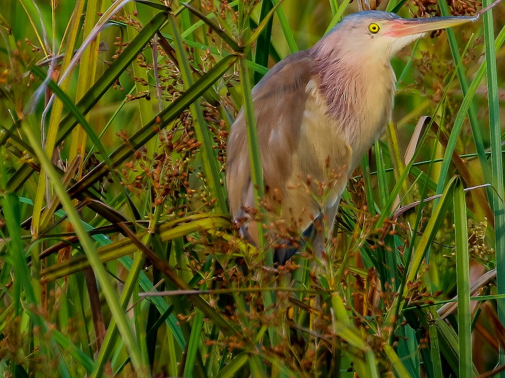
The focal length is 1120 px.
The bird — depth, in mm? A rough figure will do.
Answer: Roughly 695 mm from the viewpoint.
